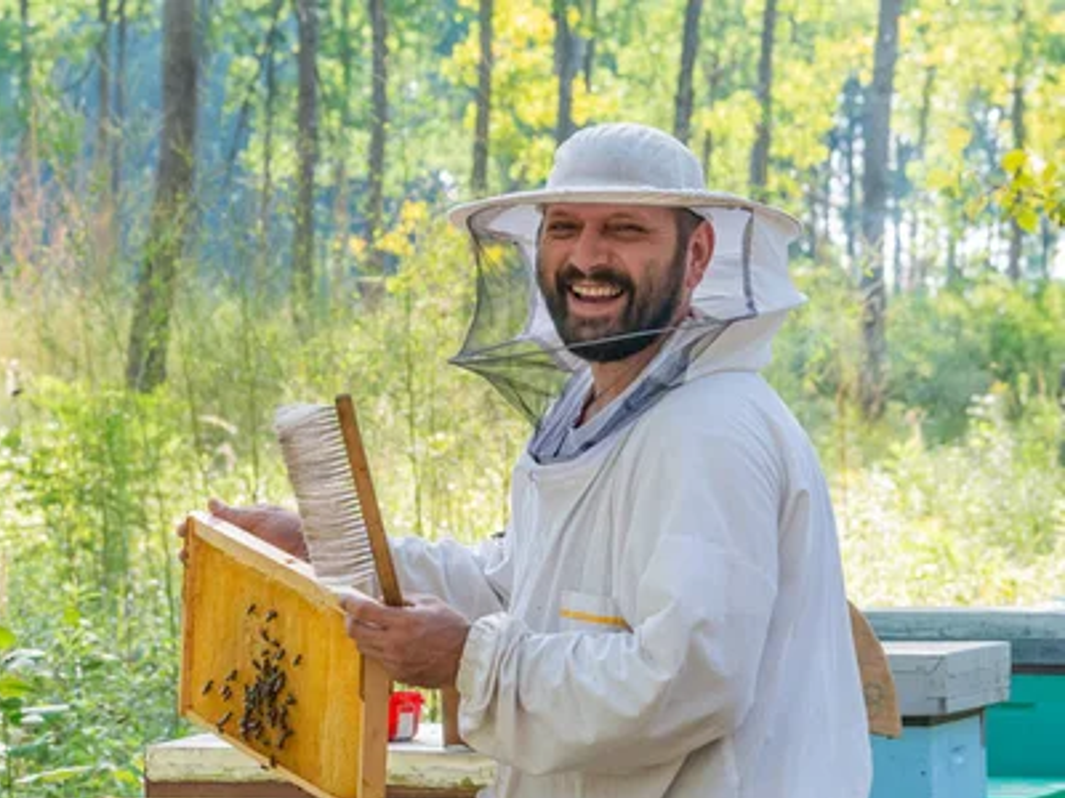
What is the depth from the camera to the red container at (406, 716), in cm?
570.4
